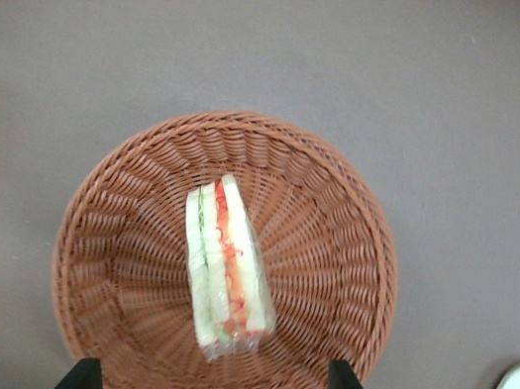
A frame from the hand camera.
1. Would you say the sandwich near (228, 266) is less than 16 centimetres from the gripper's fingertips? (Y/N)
Y
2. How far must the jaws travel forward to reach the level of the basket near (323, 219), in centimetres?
roughly 20.8 centimetres
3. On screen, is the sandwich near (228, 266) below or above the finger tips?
above
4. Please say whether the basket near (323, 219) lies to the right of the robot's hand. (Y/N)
Y
